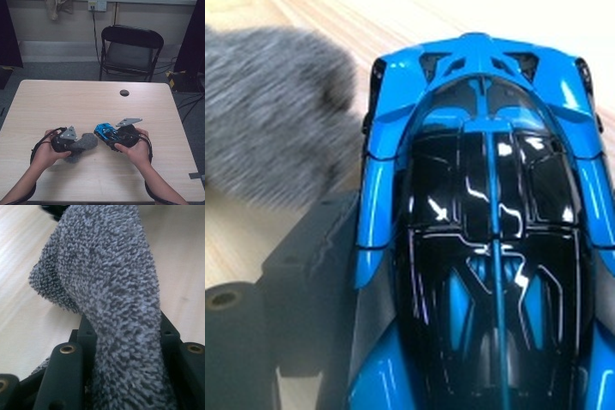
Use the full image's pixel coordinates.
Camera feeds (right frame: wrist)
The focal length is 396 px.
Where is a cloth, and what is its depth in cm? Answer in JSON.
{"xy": [209, 138], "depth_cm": 12.6}
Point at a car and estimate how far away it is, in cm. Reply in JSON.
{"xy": [486, 227], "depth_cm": 7.3}
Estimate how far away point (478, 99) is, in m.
0.09
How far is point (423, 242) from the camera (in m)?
0.07
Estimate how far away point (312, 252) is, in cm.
6.7
